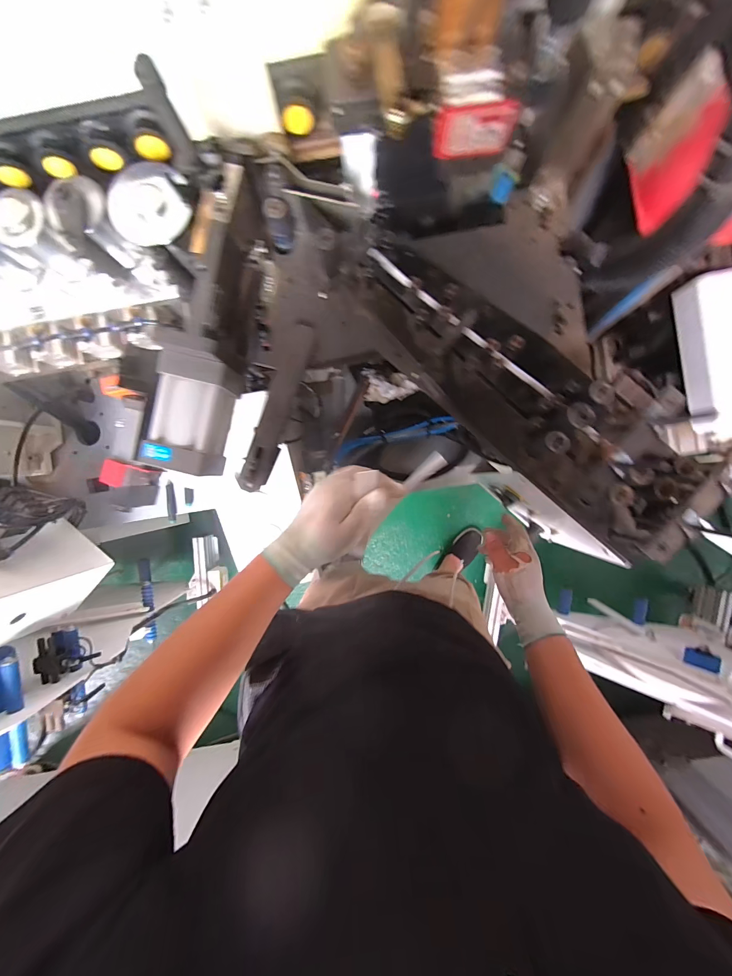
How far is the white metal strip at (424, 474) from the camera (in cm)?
72.3
